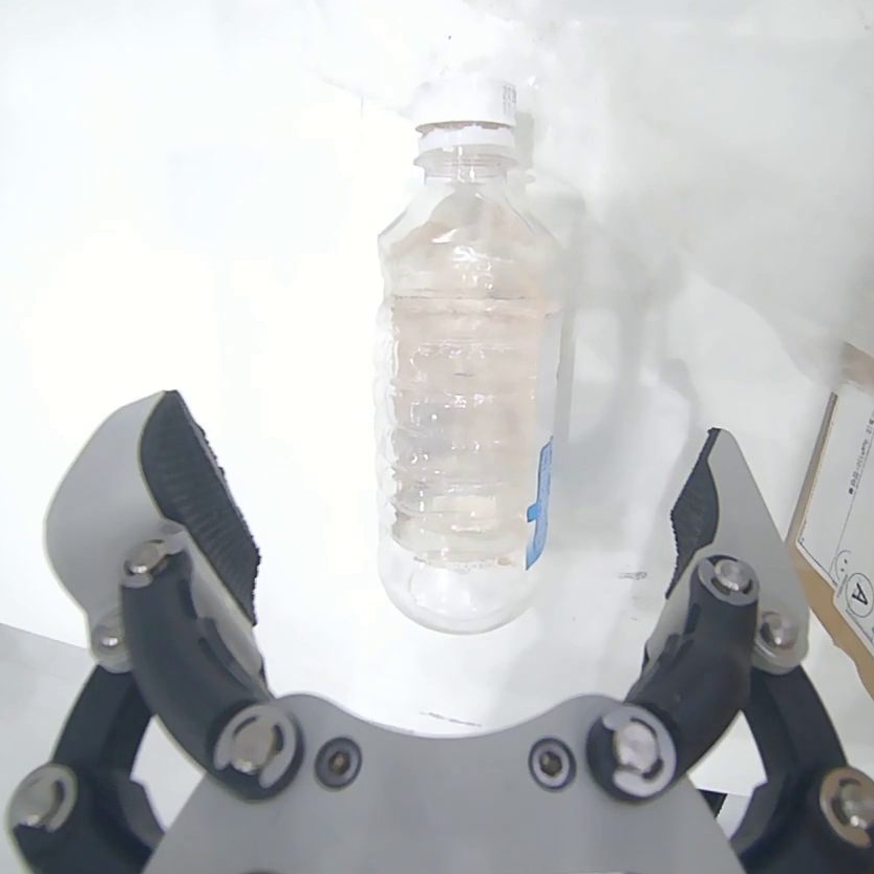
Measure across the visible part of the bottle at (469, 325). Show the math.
Actual span ≈ 17.4 cm
Edge pixels: (467, 632), (471, 78)
Apparent span = √((471 - 467)² + (632 - 78)²) = 554 px
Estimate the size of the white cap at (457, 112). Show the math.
Actual span ≈ 2.7 cm
Edge pixels: (413, 114), (515, 110)
Apparent span = √((515 - 413)² + (114 - 110)²) = 102 px
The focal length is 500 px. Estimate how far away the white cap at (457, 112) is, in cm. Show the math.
Depth = focal length × actual span / apparent span = 500 × 2.7 / 102 = 13.2 cm
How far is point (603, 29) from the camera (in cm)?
16.0
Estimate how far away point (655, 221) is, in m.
0.180
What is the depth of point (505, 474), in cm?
16.3
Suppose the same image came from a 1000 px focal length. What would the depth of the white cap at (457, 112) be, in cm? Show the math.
Depth = focal length × actual span / apparent span = 1000 × 2.7 / 102 = 26.5 cm
